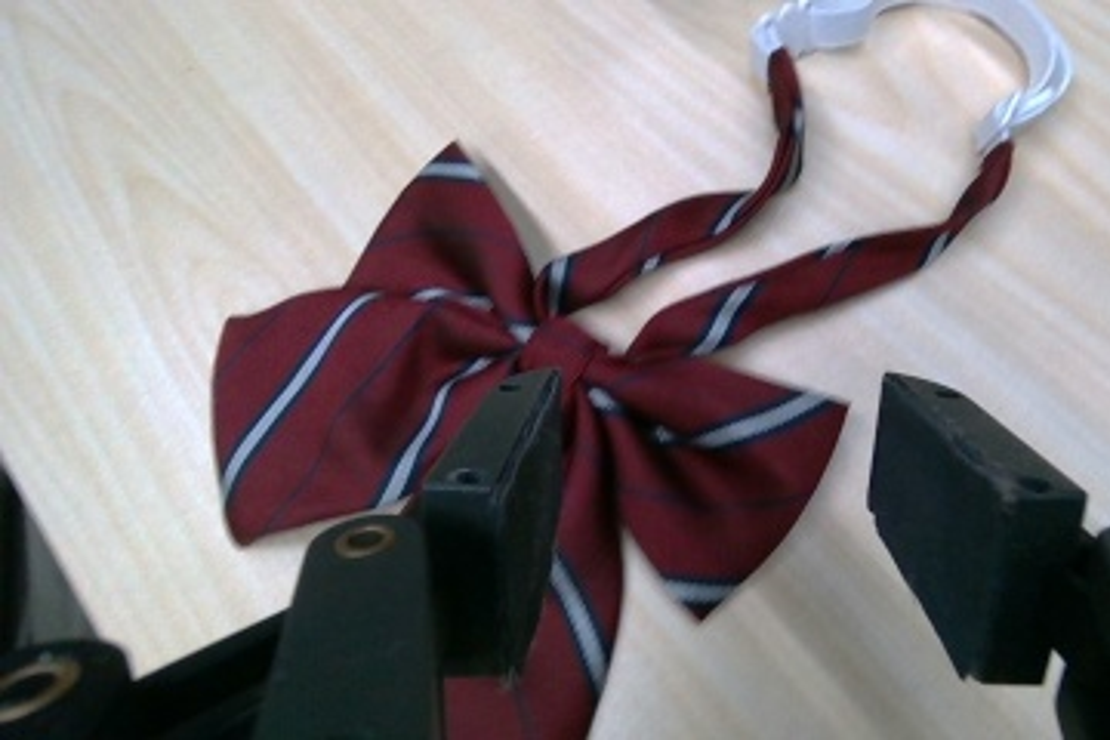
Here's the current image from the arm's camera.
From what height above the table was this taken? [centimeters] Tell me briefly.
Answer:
It's 16 centimetres up.
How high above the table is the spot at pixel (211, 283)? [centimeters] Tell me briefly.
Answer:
Its height is 0 centimetres.
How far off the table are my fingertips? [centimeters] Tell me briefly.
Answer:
The drop is 5 centimetres.
